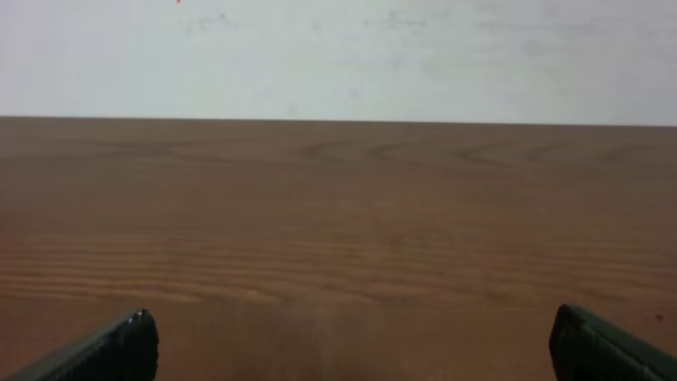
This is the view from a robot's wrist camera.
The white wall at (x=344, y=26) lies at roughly 54.2 centimeters from the camera.
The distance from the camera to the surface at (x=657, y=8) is 52.9 centimeters.
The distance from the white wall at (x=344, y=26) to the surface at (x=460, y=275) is 35.9 centimeters.
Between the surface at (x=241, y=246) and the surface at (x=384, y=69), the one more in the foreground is the surface at (x=241, y=246).
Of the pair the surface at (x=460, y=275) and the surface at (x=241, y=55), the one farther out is the surface at (x=241, y=55).
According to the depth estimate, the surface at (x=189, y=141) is 55.1 centimeters from the camera.
